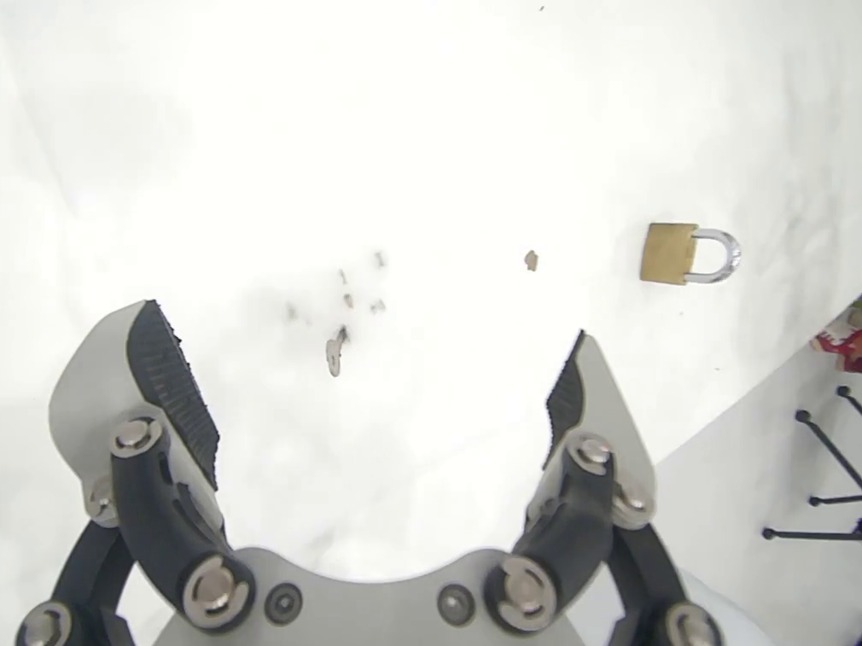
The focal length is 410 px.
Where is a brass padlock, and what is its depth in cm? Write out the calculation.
Position in the image: (670, 242)
Edge pixels: (689, 281), (691, 223)
Span in the image = √((691 − 689)² + (281 − 223)²) = 58 px
Actual span ≈ 4.1 cm
Depth = focal length × actual span / span in the image = 410 × 4.1 / 58 = 29.0 cm
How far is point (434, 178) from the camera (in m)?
0.23
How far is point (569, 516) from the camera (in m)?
0.07
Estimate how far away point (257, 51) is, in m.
0.18
